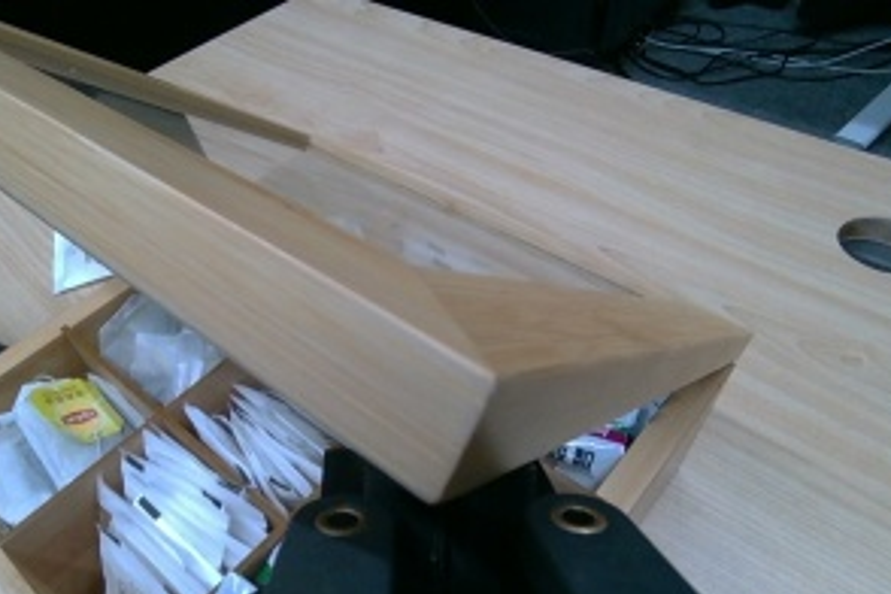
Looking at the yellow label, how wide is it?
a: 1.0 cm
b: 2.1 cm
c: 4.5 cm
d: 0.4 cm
b

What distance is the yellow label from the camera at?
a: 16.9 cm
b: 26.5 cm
b

